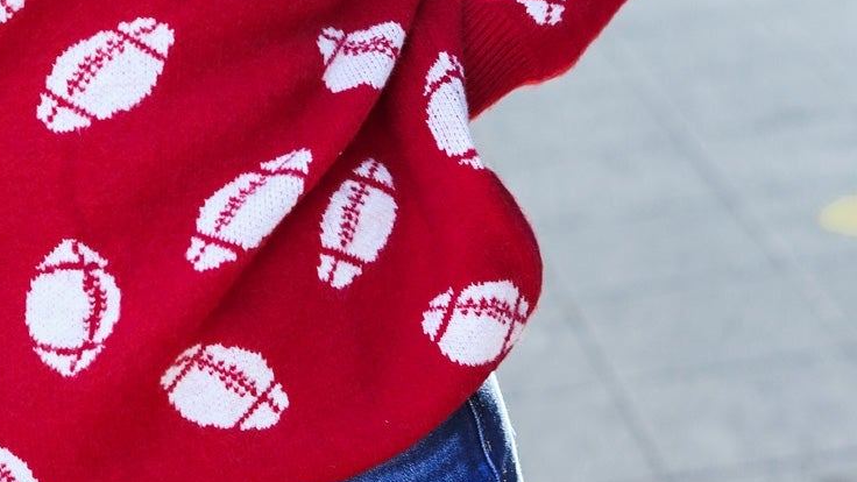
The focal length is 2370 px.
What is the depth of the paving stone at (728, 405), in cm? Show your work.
Endpoints: (634, 405), (853, 405)
Real size: about 37.8 cm
Size in pixels = 853 - 634 = 219 px
Distance = focal length * real size / size in pixels = 2370 * 37.8 / 219 = 409.1 cm
